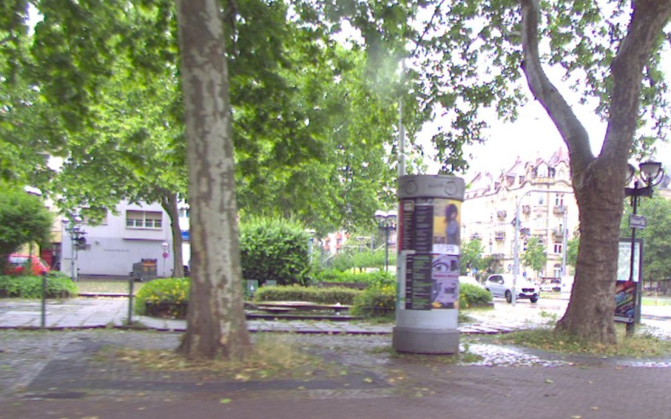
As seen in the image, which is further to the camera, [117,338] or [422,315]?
[117,338]

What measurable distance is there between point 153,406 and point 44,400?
1160mm

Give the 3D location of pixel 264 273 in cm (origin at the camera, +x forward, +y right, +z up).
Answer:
(2922, -279, -244)

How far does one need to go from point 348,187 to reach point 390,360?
4352 centimetres

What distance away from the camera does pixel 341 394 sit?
25.7 feet

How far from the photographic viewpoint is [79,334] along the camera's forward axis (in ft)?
41.7

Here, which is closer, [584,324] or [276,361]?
[276,361]

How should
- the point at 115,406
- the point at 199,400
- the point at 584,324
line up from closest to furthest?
the point at 115,406 → the point at 199,400 → the point at 584,324

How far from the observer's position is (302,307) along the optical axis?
20101 mm

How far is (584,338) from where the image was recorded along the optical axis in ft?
44.4

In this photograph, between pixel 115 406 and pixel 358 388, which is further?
pixel 358 388

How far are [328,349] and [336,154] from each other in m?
39.1

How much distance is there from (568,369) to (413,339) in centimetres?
238

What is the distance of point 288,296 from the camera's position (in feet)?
77.2

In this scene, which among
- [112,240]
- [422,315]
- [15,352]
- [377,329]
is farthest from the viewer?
[112,240]

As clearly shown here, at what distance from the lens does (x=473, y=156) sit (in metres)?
21.4

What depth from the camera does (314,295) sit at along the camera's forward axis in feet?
78.0

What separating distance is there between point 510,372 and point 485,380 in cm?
97

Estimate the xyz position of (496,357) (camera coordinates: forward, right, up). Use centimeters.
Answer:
(1164, 262, -230)

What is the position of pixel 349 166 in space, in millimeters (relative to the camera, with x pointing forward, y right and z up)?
(52376, 1072, 2854)

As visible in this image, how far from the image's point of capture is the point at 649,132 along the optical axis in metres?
22.7

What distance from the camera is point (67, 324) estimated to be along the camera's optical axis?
14.0 m

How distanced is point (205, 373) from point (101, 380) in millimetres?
1239
